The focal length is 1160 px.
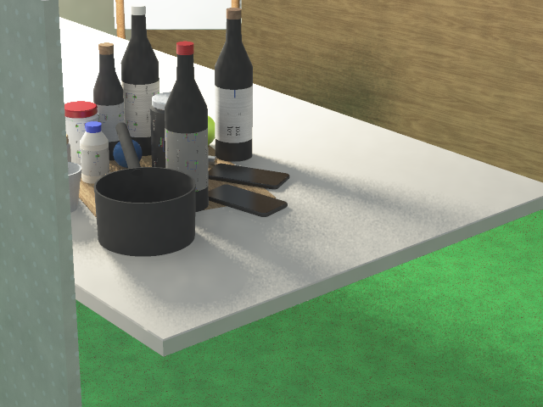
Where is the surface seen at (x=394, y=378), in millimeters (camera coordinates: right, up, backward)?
(333, -473, -3144)

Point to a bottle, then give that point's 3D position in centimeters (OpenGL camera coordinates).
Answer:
(139, 80), at (-26.1, 24.4, -230.0)

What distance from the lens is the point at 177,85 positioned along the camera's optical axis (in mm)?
2021

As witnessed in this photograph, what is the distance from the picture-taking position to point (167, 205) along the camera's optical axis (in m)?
1.887

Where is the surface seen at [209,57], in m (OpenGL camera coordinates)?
(-0.289, 0.679, -5.399)

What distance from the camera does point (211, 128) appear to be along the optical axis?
2.384 m

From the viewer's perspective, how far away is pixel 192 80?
79.59 inches

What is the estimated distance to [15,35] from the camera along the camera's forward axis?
1.426 meters

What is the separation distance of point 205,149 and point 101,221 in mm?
250

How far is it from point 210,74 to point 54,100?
1547mm

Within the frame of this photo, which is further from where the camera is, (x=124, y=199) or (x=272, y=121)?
(x=272, y=121)

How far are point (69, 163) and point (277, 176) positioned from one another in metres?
0.400

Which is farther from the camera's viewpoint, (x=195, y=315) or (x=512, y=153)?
(x=512, y=153)

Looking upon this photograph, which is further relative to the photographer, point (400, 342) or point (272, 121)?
point (400, 342)

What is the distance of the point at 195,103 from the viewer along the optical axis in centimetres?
202.1

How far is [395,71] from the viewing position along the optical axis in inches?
184.60

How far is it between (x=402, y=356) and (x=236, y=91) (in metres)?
1.248

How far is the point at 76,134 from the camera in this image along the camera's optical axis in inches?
88.57
